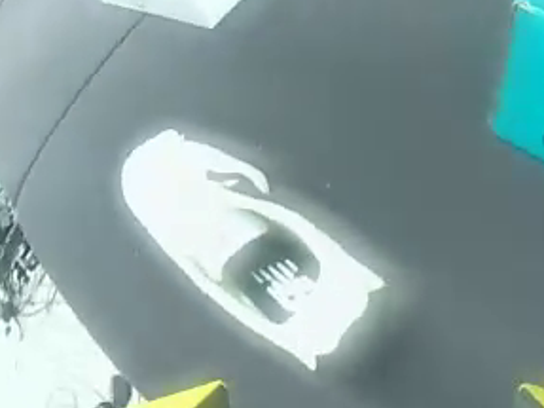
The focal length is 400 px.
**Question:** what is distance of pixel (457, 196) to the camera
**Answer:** roughly 0.315 meters

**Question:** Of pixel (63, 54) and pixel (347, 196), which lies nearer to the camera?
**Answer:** pixel (347, 196)

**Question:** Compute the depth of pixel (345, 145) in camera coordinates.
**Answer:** roughly 0.372 meters

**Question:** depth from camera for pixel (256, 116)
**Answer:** roughly 0.423 meters

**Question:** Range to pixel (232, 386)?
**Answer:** roughly 0.328 meters

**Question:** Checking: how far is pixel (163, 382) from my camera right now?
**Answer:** roughly 0.355 meters

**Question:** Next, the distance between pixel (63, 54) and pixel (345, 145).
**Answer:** roughly 0.629 meters

